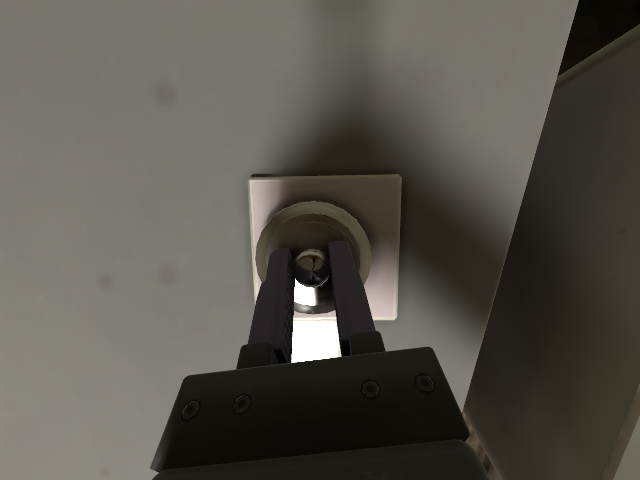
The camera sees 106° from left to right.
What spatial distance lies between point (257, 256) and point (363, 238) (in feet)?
0.203

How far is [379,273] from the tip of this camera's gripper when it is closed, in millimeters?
51

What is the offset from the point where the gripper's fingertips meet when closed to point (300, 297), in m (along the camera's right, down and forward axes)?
(-0.007, 0.025, 0.012)

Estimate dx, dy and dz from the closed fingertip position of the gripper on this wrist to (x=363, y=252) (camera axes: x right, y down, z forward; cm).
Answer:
(3.0, -0.2, 0.8)

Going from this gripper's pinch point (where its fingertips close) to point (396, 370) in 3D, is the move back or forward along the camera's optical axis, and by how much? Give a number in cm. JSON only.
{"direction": "back", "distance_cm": 6.9}

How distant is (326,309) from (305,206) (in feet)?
0.203

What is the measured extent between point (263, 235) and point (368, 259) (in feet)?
0.203

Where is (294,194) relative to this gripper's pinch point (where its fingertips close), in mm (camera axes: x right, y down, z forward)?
(-11, -37, 19)

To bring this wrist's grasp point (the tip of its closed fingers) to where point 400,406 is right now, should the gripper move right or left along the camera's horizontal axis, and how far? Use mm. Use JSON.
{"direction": "right", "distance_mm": 23}

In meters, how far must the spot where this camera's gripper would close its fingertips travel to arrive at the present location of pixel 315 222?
0.019

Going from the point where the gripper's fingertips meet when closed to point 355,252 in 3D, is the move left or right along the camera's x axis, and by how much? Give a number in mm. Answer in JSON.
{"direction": "right", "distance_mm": 25}

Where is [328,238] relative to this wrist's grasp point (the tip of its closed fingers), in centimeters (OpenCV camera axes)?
(0.9, -1.0, 0.5)

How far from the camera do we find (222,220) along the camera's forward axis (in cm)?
15.8

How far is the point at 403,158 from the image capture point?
15.0 cm

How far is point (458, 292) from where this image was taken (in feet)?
0.535

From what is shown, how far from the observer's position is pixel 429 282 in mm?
162

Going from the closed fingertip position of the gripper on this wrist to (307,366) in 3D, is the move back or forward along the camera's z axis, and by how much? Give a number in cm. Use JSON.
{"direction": "back", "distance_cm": 6.5}

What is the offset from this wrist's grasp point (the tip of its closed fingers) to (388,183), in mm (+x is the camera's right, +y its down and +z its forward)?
(46, -43, 17)

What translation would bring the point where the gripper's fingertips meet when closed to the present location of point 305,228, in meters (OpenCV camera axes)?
(-0.003, -0.015, 0.005)

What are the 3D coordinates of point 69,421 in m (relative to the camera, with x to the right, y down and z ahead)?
(-0.189, 0.137, 0.183)
